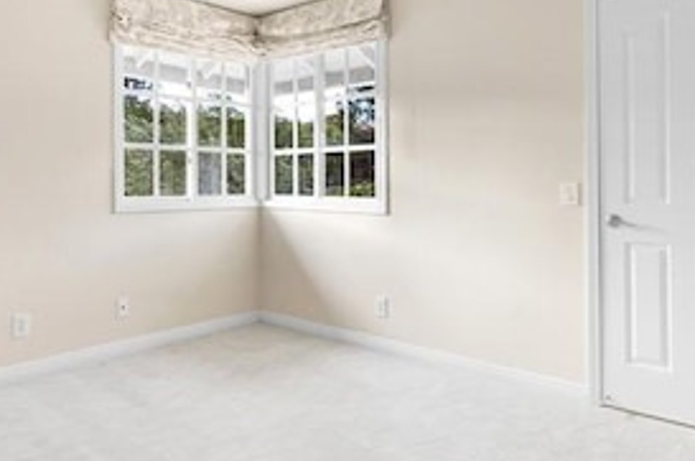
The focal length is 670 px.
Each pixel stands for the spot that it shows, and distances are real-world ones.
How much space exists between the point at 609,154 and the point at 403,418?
5.20 feet

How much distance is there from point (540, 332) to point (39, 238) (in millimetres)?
2804

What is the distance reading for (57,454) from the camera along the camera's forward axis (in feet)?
9.01

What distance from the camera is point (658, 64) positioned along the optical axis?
10.0 feet

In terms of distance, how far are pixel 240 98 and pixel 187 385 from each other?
2231 millimetres

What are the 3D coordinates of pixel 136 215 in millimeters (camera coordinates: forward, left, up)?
(4246, 1373, 115)

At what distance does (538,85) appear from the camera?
137 inches

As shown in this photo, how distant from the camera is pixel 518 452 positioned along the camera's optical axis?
2.85m

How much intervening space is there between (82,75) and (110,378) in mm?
1778

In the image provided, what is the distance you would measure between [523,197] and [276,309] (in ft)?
7.05

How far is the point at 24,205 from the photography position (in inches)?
144

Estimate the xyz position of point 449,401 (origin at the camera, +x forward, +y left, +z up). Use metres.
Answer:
(3.43, -0.49, -0.83)

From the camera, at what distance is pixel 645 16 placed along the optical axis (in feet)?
10.1

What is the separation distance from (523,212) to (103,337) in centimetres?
259

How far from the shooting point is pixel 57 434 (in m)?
2.95

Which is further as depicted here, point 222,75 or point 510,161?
point 222,75

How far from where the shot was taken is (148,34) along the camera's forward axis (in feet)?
13.6

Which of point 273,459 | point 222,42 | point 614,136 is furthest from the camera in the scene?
point 222,42

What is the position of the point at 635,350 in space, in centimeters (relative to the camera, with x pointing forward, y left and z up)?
(326, -133, -54)

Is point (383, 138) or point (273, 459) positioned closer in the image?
point (273, 459)

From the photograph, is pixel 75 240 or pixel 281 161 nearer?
pixel 75 240

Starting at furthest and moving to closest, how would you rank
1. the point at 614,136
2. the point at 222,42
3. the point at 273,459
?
the point at 222,42, the point at 614,136, the point at 273,459

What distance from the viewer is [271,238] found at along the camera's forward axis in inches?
196
